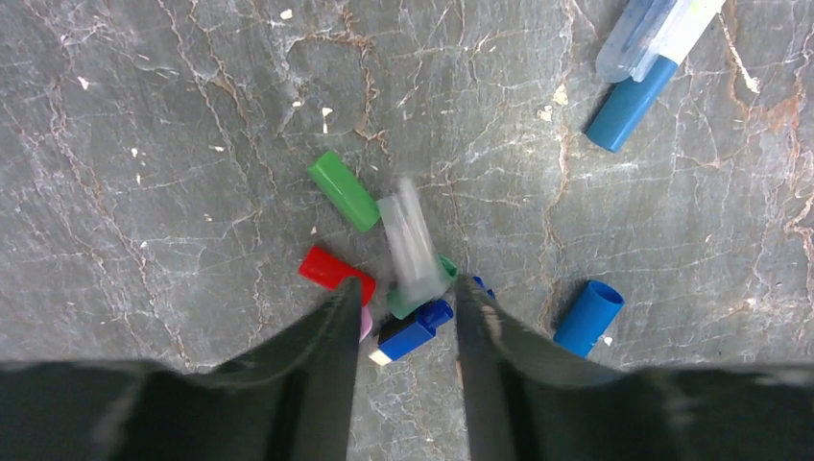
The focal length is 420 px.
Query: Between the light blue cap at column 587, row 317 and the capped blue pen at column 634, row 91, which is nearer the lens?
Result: capped blue pen
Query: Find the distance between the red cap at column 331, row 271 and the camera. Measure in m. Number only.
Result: 0.165
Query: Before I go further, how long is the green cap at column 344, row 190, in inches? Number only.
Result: 1.2
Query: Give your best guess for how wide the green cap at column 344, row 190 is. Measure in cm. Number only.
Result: 1.2
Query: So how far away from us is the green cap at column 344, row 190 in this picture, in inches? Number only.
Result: 5.8
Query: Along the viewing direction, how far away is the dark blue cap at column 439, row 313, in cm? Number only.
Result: 16.9
